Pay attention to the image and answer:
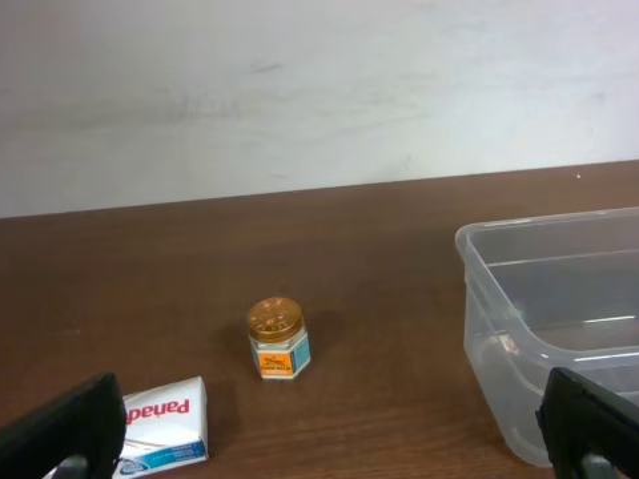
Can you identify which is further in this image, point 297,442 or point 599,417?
point 297,442

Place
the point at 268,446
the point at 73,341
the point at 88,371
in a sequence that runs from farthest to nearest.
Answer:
the point at 73,341 > the point at 88,371 > the point at 268,446

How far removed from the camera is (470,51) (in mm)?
546

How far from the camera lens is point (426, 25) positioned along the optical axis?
53.2cm

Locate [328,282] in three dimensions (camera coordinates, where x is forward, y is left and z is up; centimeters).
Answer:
(41.9, -0.9, -4.2)

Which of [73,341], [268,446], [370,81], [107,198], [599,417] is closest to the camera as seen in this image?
[599,417]

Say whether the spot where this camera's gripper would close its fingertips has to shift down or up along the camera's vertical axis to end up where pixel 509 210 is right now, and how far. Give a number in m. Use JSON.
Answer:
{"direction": "up", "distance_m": 0.069}

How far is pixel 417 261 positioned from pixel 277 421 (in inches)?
8.66

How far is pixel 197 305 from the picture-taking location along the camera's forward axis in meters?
0.41

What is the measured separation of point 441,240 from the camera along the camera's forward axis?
0.47 metres

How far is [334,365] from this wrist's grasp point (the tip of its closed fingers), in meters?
0.24

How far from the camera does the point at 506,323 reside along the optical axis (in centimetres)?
21.1

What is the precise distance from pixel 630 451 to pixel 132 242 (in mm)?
541

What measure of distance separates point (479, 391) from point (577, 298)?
10.7cm

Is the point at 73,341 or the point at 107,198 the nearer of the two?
the point at 73,341

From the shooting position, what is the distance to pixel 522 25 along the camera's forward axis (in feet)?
1.75

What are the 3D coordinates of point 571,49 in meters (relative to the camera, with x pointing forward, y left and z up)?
(0.549, -0.331, 0.249)

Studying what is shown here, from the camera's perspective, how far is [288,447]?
0.887 feet

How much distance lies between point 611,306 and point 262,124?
447 millimetres

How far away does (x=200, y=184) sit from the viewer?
618mm

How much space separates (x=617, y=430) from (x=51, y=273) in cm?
54.1

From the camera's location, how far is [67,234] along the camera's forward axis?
0.57 m

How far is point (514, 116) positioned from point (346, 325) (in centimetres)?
41.1

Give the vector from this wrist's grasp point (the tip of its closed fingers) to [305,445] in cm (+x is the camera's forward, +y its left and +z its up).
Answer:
(17.5, 1.2, -9.5)

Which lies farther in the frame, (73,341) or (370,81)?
(370,81)

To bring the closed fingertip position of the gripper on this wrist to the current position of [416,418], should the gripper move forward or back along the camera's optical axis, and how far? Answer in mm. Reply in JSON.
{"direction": "forward", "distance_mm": 184}

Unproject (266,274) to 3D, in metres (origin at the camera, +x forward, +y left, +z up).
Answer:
(0.441, 0.053, -0.036)
